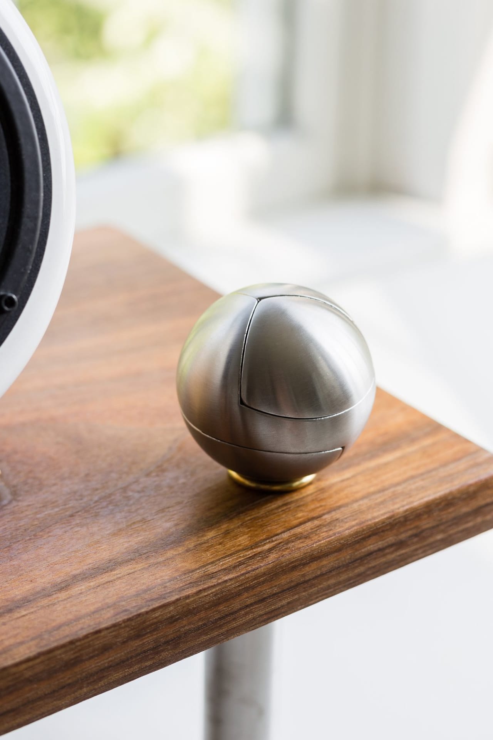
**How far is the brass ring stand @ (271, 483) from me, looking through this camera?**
Approx. 12.8 inches.

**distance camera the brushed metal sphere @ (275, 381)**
Approx. 12.0 inches.

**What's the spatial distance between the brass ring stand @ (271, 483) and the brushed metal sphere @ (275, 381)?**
Approx. 1.4 inches.

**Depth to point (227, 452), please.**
Approx. 12.4 inches.

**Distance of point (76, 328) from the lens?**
Approx. 16.8 inches.

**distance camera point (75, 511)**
Approx. 12.8 inches.

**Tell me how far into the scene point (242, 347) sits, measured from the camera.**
Approx. 12.1 inches.

